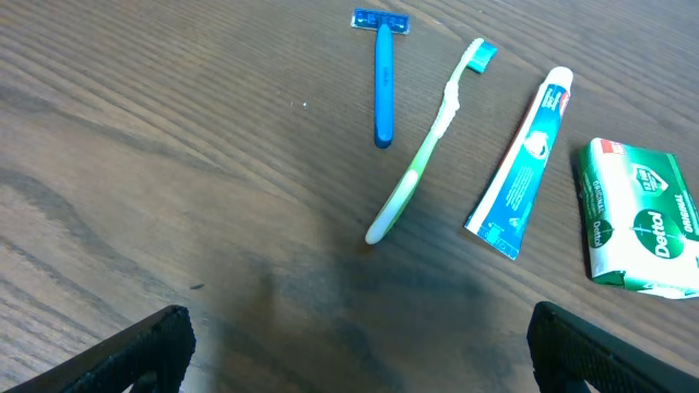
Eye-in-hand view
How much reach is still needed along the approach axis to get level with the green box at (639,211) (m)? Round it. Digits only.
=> 0.10
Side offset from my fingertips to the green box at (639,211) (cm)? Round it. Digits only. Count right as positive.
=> 16
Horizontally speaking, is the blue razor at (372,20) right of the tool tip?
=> Yes
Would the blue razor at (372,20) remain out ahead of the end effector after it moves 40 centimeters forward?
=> No
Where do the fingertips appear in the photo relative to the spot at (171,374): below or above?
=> Above
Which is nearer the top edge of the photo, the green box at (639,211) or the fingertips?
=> The green box at (639,211)
